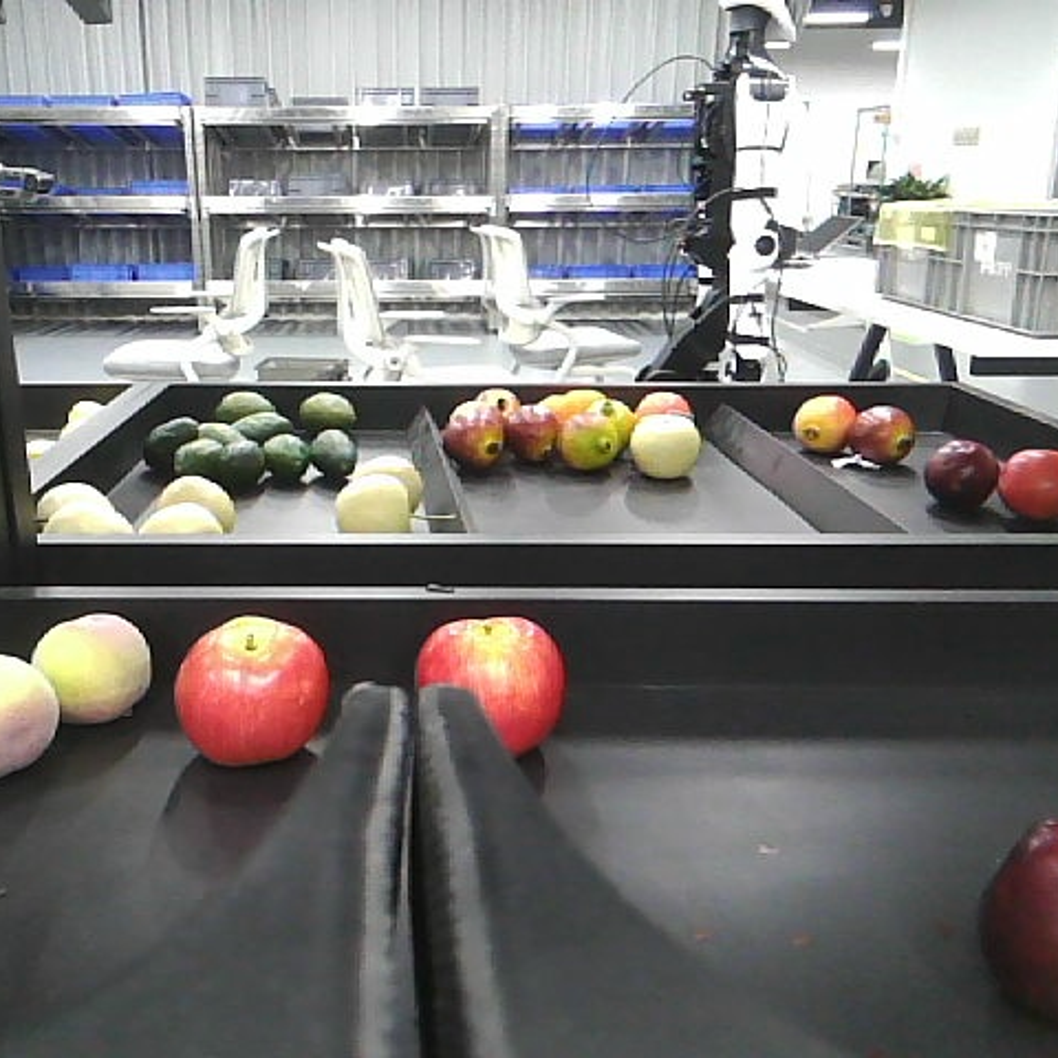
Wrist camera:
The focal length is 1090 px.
### How wide is the round dark-red apple located at (250, 684) where the fingers would close on it?
1. 61 millimeters
2. 24 millimeters
3. 97 millimeters
4. 38 millimeters
3.

